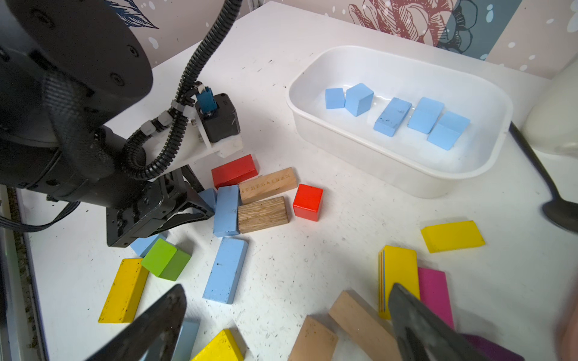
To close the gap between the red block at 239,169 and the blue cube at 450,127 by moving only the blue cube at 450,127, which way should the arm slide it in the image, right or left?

left

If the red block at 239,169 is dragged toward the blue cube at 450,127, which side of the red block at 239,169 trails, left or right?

left

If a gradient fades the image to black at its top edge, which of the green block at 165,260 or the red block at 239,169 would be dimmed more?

the red block

